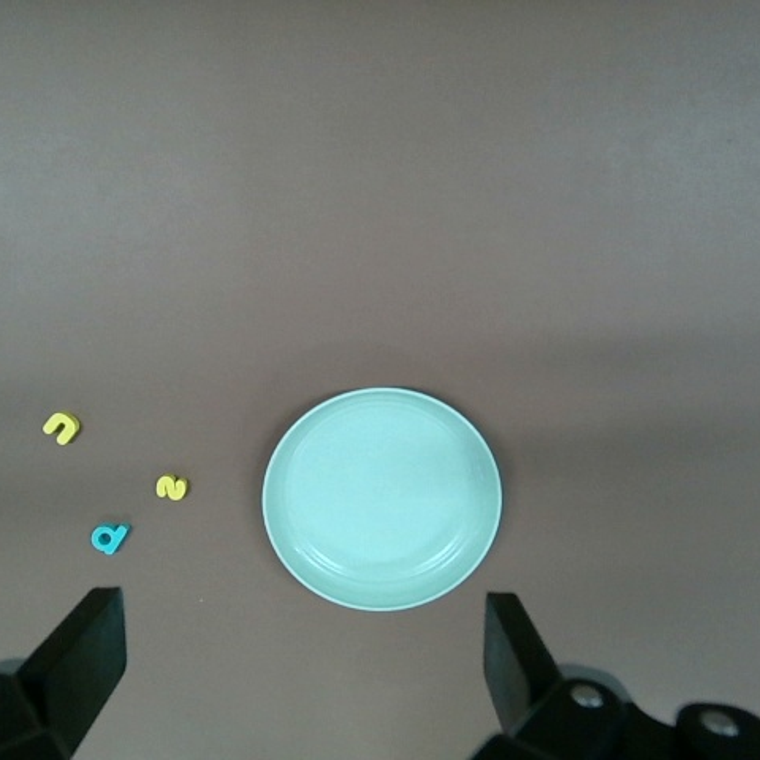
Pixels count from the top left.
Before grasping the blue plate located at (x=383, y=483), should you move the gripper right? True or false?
true
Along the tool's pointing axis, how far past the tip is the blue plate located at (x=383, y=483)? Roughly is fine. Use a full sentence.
The axial distance from the jaws to the blue plate located at (x=383, y=483) is 35 centimeters.
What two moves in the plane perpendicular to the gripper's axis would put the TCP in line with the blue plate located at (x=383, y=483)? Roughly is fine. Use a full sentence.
To line the gripper up with the blue plate located at (x=383, y=483) in its own frame, it should move 4 centimeters right and 7 centimeters down.
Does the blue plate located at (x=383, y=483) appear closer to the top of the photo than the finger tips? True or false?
True.
